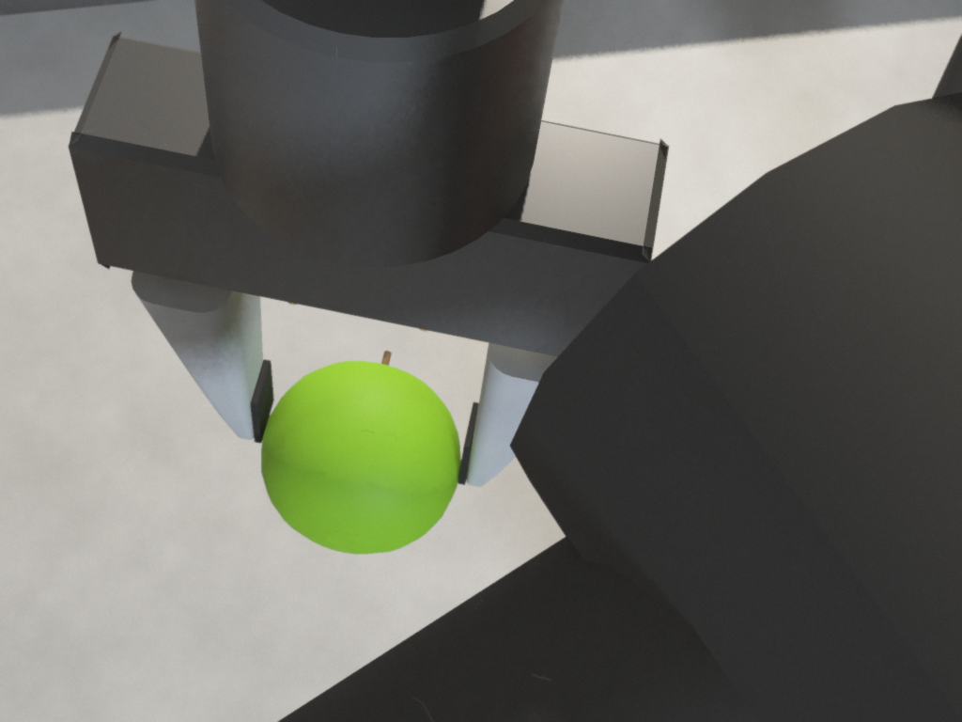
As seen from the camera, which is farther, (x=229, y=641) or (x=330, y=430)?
(x=229, y=641)

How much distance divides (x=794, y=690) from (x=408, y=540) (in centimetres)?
26.6

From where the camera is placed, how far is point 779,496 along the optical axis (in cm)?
20.8

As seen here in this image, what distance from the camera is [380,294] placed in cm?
36.9

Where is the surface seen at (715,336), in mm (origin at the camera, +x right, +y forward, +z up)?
(33, 215, 4)

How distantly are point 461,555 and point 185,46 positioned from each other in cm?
38.5

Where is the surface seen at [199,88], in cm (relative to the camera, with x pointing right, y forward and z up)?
(-6.5, 34.8, 6.2)

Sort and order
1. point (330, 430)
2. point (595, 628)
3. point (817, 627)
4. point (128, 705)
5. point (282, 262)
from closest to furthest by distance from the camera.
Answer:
1. point (817, 627)
2. point (595, 628)
3. point (282, 262)
4. point (330, 430)
5. point (128, 705)

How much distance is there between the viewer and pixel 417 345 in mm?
883

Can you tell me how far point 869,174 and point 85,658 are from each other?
66.6 cm

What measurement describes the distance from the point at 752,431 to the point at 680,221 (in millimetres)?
722

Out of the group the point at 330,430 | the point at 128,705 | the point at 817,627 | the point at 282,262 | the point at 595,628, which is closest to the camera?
the point at 817,627

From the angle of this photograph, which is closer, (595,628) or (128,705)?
(595,628)

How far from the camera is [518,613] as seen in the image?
0.245 m

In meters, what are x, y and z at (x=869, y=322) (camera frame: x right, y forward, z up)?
(0.053, 0.208, 0.005)

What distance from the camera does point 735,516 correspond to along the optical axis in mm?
213

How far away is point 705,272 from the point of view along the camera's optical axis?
8.56 inches

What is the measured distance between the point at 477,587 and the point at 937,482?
2.072ft

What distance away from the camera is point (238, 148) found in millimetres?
309

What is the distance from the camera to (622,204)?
34.1 cm

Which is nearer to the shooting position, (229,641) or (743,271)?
(743,271)

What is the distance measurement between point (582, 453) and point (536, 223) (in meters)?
0.113

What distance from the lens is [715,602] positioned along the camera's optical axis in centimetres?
21.7
